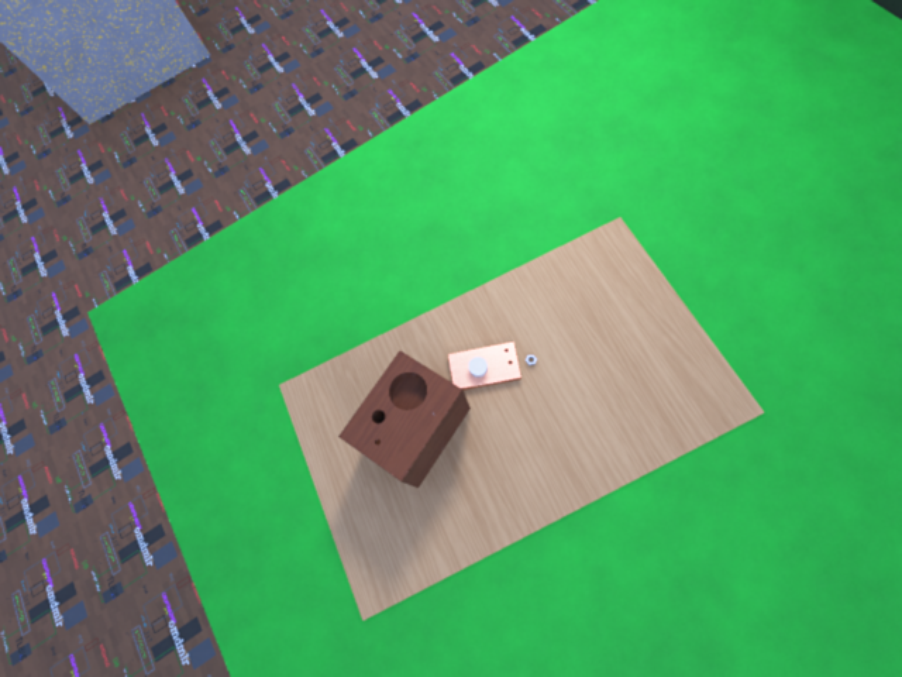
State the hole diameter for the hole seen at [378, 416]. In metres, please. 0.013
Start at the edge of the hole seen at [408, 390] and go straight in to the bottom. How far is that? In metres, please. 0.016
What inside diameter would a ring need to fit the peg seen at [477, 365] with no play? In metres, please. 0.020
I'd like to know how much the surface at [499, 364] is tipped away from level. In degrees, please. 0
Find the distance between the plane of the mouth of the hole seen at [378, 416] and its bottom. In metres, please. 0.024
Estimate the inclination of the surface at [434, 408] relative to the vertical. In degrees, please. 90
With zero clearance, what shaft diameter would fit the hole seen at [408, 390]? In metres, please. 0.035
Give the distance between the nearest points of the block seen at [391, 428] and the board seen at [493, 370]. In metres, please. 0.006
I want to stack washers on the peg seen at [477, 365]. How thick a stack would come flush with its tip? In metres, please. 0.009
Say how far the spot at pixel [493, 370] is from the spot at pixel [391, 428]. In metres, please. 0.134
